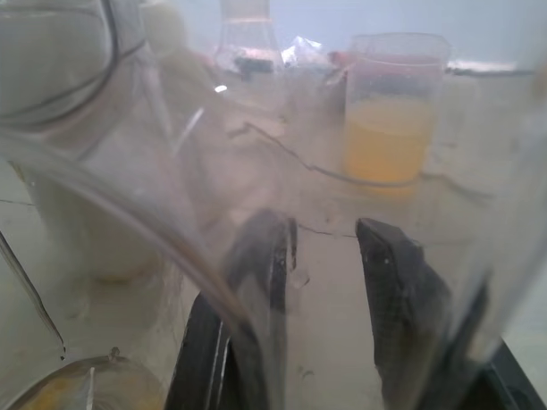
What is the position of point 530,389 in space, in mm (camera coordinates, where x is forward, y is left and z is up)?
(59, -43, -31)

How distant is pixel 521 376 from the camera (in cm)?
6.1

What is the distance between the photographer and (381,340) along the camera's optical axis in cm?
7.0

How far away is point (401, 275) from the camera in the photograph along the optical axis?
0.236ft

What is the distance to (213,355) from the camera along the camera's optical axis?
0.197 ft

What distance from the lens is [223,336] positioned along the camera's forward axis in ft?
0.207

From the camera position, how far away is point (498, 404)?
5.8 centimetres

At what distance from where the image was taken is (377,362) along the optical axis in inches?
2.84

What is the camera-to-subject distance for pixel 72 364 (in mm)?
170

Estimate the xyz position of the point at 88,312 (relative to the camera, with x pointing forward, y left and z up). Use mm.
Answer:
(194, 104, -61)

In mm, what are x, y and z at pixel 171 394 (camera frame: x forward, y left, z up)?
(56, 17, -31)

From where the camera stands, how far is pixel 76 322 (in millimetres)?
189
